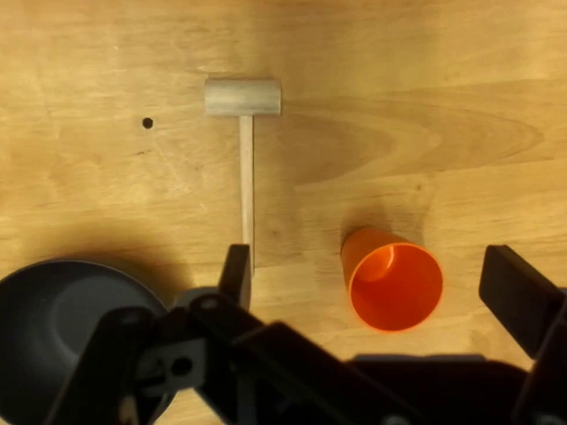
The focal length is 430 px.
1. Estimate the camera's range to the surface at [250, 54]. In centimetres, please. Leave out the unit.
36.4
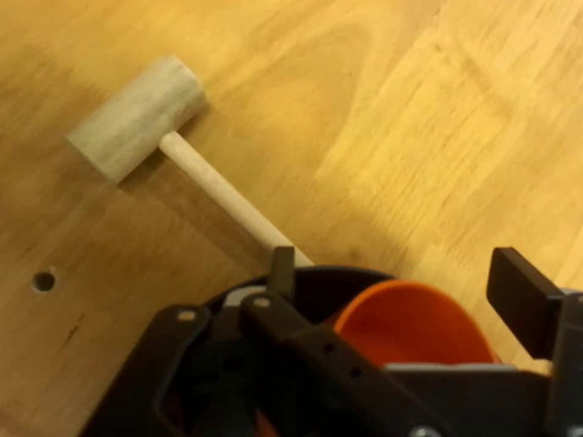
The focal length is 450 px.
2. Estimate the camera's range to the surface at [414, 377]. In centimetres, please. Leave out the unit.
9.2
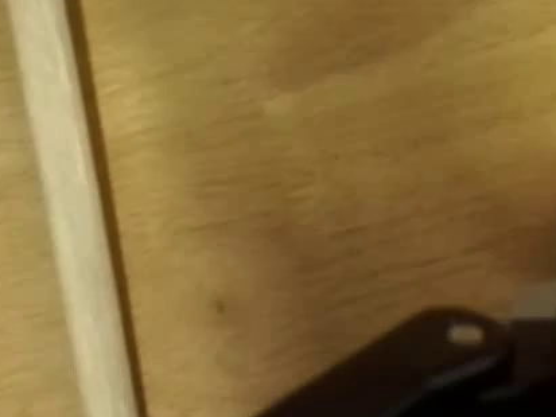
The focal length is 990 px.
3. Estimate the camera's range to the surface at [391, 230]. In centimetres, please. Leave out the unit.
22.6
